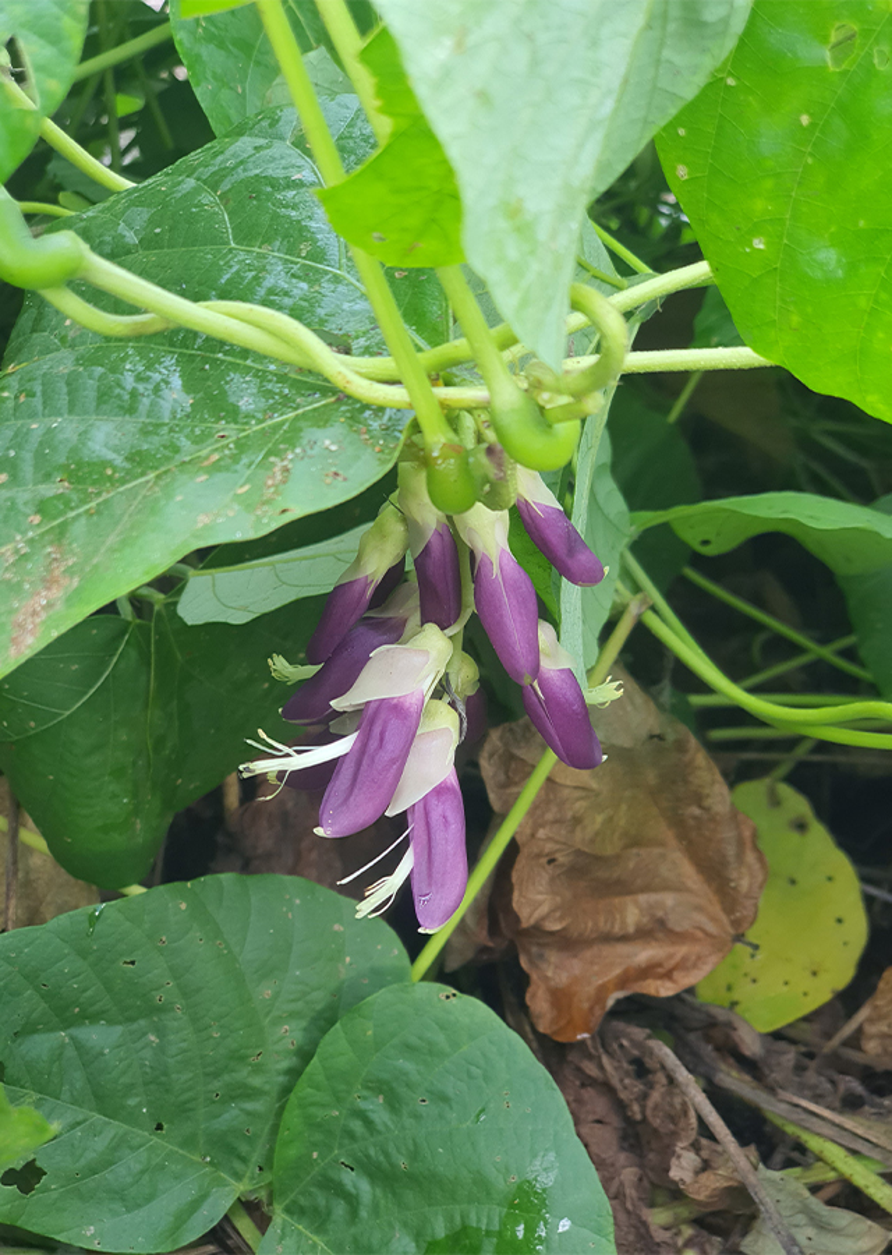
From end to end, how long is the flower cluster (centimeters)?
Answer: 8 cm
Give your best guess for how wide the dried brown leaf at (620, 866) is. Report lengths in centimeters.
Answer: 6 cm
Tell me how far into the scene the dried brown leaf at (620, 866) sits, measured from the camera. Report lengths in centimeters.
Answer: 35 cm
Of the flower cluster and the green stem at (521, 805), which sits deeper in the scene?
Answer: the green stem
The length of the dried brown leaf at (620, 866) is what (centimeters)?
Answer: 9 cm
